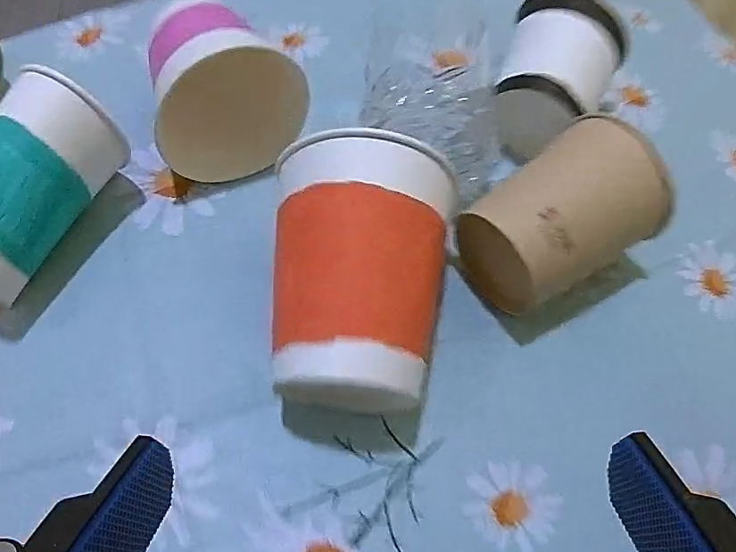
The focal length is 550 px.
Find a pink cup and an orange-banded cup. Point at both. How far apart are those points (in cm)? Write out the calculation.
Pink cup: pixel (231, 101), depth ≈ 22.6 cm
Orange-banded cup: pixel (365, 201), depth ≈ 19.1 cm
Difference in the image plane ≈ 8.1 cm
Depth difference = 22.6 − 19.1 = 3.5 cm
Straight-line distance = √(difference in the image plane² + depth difference²) = √(8.1² + 3.5²) = 8.8 cm
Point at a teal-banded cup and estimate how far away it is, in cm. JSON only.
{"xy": [47, 149], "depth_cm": 18.9}
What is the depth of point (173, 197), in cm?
25.5
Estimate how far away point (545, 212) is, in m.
0.21
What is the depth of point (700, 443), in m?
0.23
